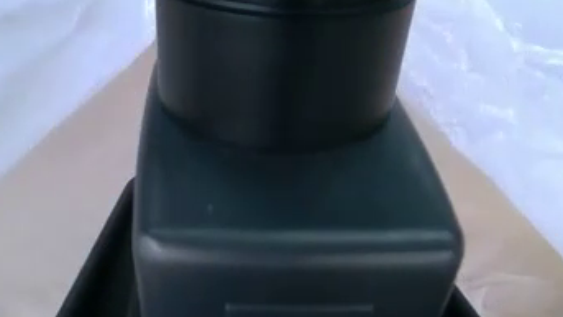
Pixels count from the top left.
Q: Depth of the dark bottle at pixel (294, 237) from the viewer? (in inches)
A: 2.3 inches
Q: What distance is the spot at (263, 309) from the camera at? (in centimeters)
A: 6.0 centimeters
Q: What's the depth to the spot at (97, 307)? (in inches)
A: 3.2 inches
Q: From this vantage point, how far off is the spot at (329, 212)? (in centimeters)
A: 6.1 centimeters
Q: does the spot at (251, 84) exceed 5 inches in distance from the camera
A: no
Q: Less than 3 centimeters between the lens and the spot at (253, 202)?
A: no
